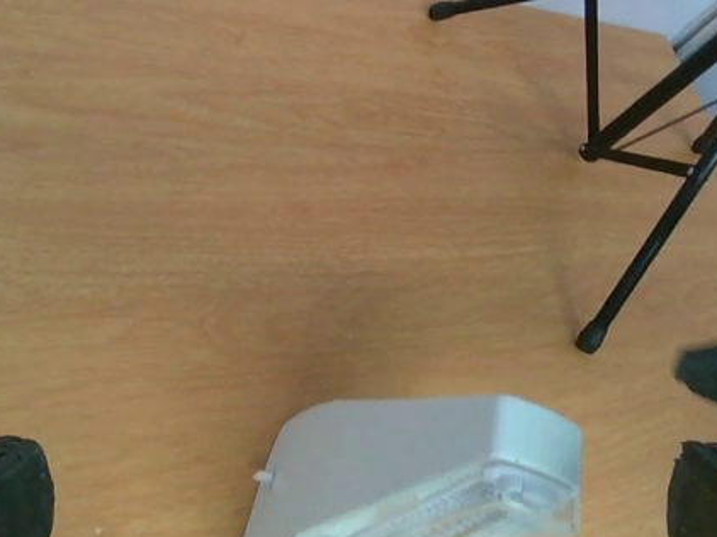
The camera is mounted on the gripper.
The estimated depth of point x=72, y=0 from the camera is 48 cm.
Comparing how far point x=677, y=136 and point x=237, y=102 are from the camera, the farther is point x=677, y=136.
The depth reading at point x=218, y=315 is 42 cm.
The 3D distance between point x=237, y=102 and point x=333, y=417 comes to 27 cm.
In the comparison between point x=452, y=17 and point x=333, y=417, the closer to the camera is point x=333, y=417.
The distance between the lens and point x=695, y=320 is 62 cm.
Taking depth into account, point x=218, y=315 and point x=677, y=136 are 60 cm apart.
